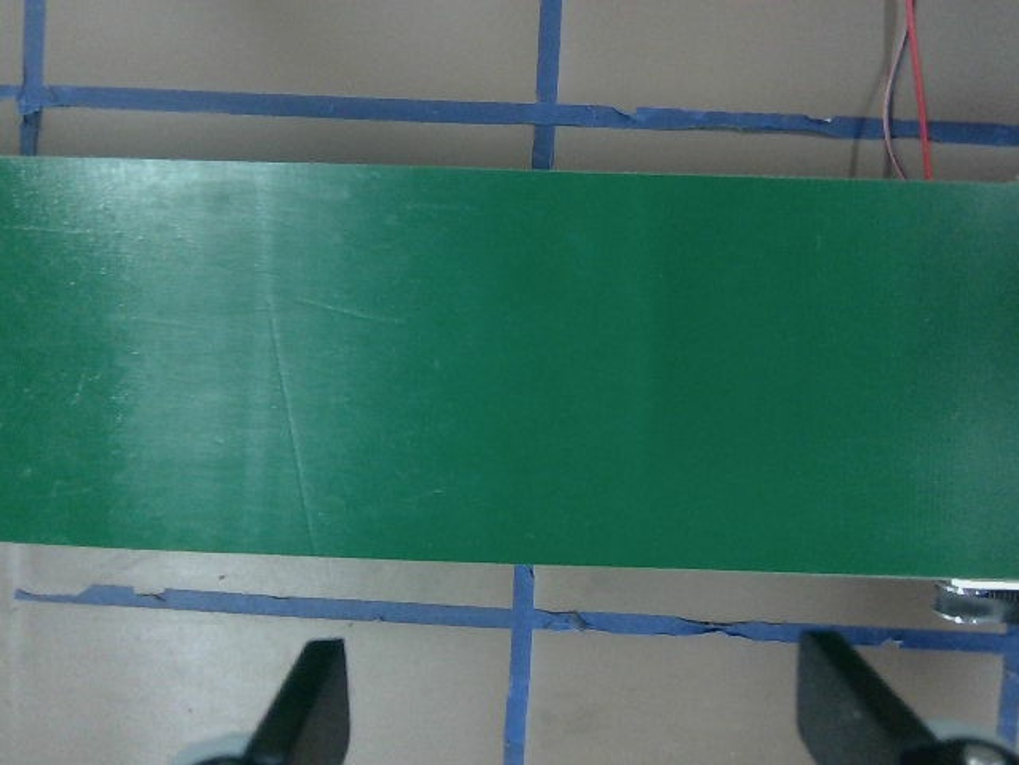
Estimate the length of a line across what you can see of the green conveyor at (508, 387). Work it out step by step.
True size ≈ 14.7 cm
Edges: (504, 560), (515, 173)
Size in the image = √((515 − 504)² + (560 − 173)²) = 387 px
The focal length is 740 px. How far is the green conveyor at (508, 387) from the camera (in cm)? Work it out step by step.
Depth = focal length × true size / size in the image = 740 × 14.7 / 387 = 28.1 cm
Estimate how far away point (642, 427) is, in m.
0.28
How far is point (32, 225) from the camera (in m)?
0.29
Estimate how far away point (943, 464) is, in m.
0.28
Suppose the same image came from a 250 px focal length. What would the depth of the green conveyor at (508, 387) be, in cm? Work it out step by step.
Depth = focal length × true size / size in the image = 250 × 14.7 / 387 = 9.5 cm
